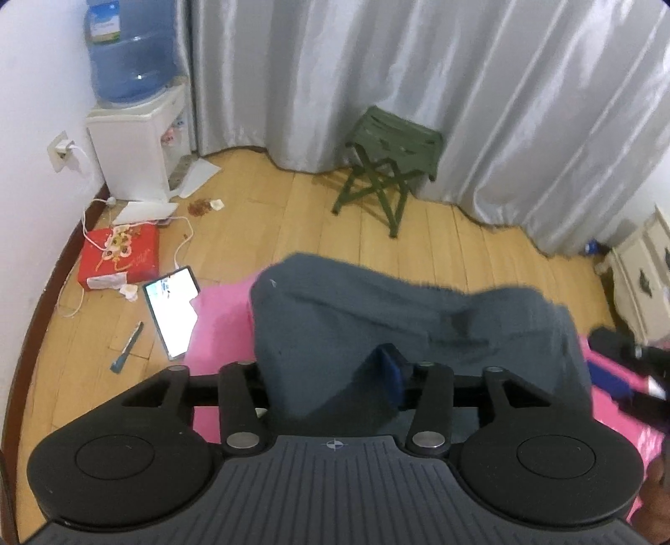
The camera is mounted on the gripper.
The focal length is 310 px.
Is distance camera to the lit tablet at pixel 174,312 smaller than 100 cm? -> yes
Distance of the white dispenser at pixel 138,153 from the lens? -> The camera is 75.7 cm from the white dispenser at pixel 138,153.
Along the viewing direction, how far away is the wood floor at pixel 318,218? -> It's roughly 102.1 cm from the lens.
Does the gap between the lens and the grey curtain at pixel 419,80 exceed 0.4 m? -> yes
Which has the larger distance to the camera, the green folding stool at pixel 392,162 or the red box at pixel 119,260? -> the green folding stool
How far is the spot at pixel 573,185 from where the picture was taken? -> It's 97.3 cm away.
